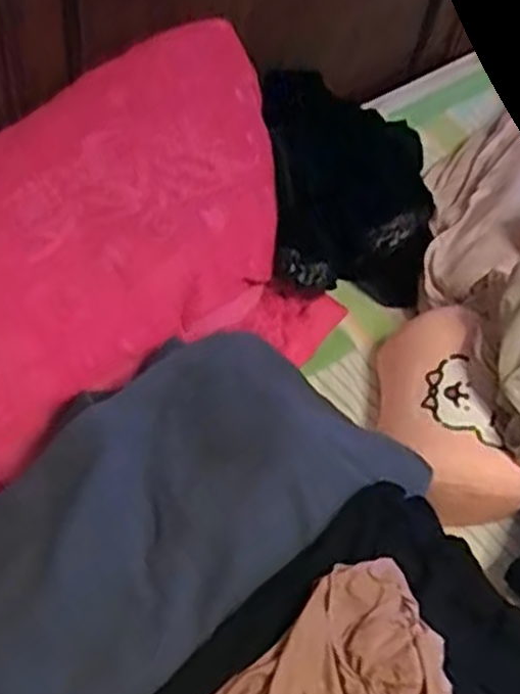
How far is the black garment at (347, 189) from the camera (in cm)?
109.2
